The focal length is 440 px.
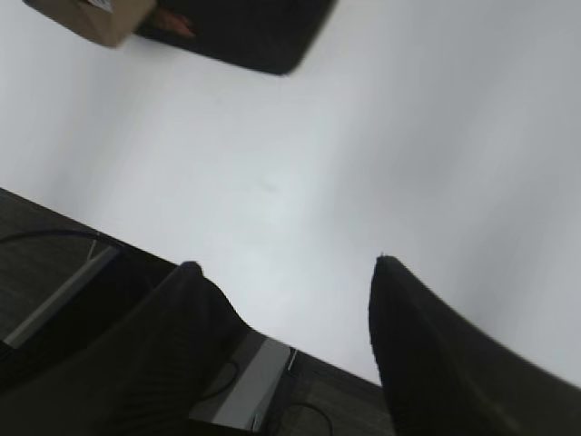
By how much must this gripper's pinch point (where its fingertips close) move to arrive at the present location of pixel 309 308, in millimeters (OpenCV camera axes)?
(13, 51, 198)

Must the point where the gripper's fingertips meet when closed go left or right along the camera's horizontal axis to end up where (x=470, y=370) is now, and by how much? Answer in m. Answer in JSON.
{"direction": "right", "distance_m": 0.030}

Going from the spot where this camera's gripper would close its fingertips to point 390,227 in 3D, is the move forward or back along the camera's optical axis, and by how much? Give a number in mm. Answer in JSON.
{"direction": "forward", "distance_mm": 186}

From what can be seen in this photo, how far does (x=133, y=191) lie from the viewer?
338 millimetres

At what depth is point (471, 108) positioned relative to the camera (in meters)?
0.294

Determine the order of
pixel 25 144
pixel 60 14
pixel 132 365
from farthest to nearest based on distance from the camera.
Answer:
pixel 25 144
pixel 60 14
pixel 132 365

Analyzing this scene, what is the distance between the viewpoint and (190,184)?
1.082ft

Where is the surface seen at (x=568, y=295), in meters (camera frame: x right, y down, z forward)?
(0.178, 0.061, 0.290)

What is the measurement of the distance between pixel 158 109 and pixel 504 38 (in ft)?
0.793

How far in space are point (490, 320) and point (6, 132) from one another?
384 mm

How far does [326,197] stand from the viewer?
1.028 feet

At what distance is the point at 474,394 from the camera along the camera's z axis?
64mm

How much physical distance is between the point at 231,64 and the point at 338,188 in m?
0.117

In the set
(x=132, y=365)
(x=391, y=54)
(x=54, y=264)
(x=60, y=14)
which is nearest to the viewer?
(x=132, y=365)

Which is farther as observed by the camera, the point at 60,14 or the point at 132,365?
the point at 60,14

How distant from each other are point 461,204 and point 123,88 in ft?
0.844

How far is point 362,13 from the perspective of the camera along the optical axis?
0.302m

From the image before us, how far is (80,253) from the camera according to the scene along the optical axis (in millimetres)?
1207

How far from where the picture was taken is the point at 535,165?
289 millimetres

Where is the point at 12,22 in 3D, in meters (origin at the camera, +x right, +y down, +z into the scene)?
(-0.217, -0.139, 0.346)

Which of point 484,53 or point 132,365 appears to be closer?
point 132,365

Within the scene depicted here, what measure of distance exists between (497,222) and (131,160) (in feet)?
0.864

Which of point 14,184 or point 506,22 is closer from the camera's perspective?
point 506,22

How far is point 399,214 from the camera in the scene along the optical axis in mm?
305

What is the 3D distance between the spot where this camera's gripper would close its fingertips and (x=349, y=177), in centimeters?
19.7

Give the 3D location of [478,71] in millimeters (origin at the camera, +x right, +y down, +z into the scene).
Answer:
(121, -85, 292)

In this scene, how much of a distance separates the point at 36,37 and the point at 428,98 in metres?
0.296
